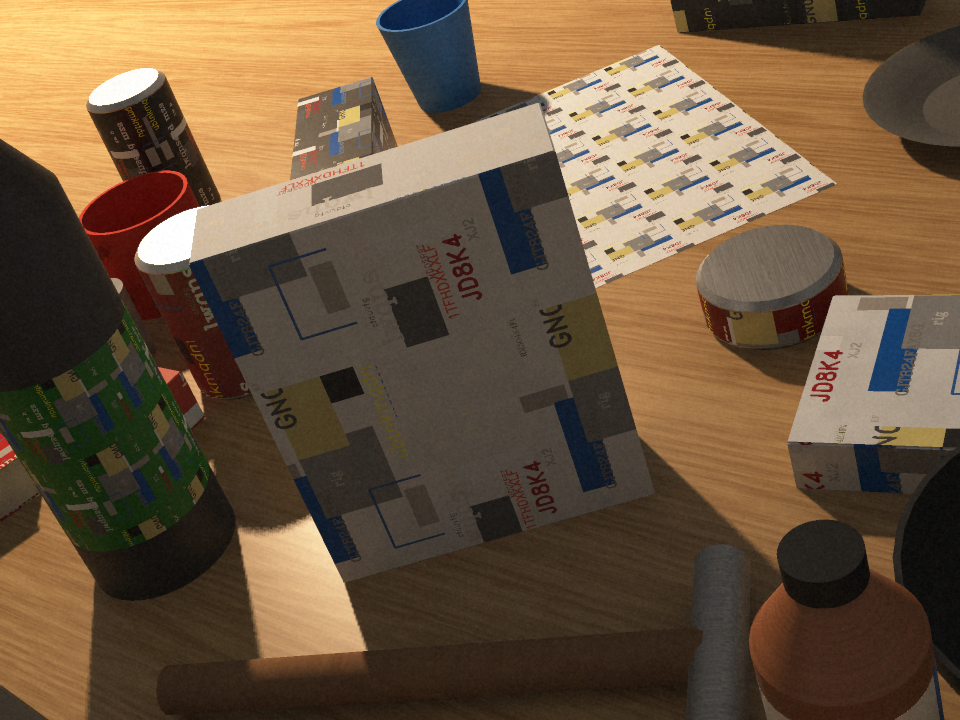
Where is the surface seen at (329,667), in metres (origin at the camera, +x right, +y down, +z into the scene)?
(-0.072, 0.148, 0.678)

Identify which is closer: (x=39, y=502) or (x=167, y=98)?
(x=39, y=502)

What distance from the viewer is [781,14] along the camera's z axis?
113.2 centimetres

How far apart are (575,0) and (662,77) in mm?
212

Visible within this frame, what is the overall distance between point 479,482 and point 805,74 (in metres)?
0.498

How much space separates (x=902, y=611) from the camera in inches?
19.55

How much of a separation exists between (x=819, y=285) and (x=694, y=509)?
0.517 ft

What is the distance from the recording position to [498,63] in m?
1.238

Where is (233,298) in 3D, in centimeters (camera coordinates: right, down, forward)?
(-11.4, -2.8, 65.4)

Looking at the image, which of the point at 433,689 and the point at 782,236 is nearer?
the point at 433,689

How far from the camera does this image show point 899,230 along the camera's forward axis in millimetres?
871

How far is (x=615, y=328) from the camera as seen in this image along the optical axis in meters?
0.875

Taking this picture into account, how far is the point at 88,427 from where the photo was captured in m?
0.729

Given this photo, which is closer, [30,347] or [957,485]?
[957,485]

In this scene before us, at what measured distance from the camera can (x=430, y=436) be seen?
71.0cm

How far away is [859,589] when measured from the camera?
482 millimetres

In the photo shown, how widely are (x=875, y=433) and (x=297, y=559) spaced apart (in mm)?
319
